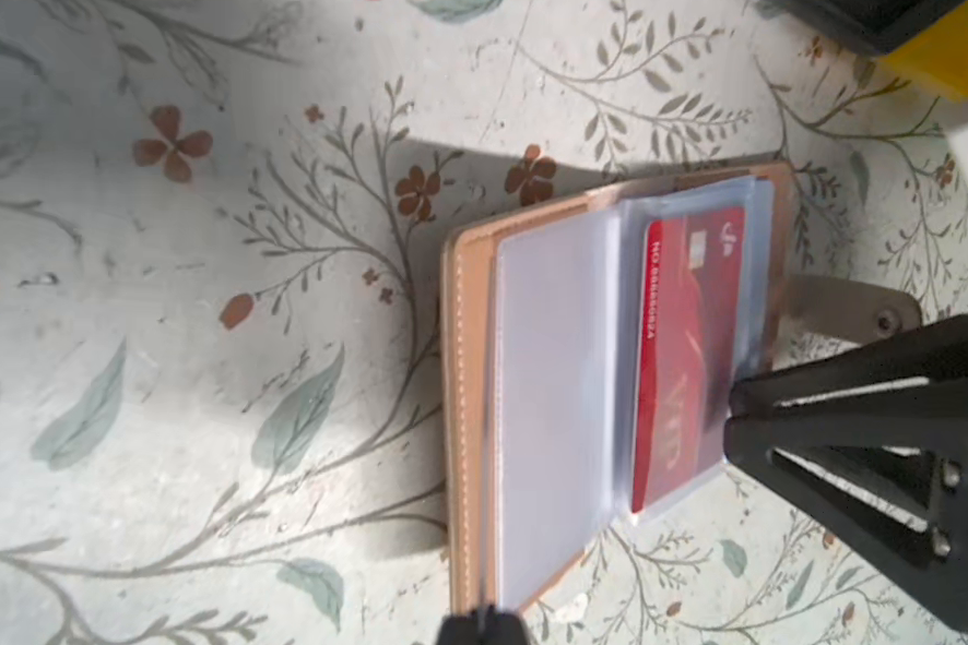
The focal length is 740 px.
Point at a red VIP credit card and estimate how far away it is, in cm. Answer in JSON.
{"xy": [689, 248], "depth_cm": 22.4}
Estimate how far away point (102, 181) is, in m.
0.140
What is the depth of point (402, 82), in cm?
17.2
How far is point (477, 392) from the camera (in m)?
0.180
